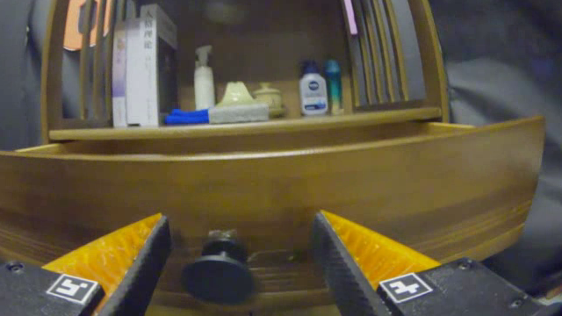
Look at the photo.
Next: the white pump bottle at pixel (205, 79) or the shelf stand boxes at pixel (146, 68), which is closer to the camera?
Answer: the shelf stand boxes
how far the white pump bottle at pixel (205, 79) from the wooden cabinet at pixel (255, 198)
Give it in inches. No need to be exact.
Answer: 20 inches
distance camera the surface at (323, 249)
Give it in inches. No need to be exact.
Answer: 5 inches
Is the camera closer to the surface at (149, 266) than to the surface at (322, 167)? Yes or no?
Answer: yes
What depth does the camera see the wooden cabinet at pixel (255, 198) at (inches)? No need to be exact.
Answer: 6 inches
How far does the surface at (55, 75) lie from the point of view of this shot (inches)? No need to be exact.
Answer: 11 inches
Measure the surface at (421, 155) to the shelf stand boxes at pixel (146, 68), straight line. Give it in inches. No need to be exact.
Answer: 20 inches
